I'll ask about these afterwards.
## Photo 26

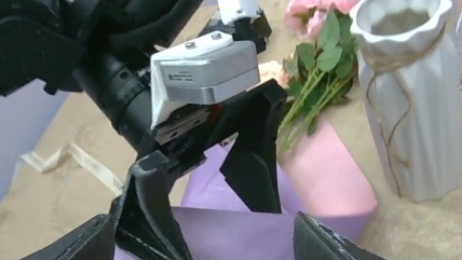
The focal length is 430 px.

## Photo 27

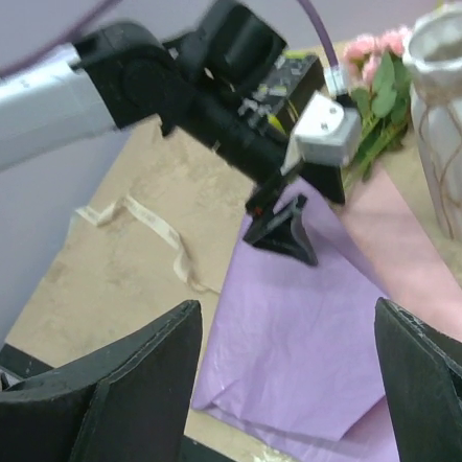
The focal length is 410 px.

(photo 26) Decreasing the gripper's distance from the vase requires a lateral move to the right.
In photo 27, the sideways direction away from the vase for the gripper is left.
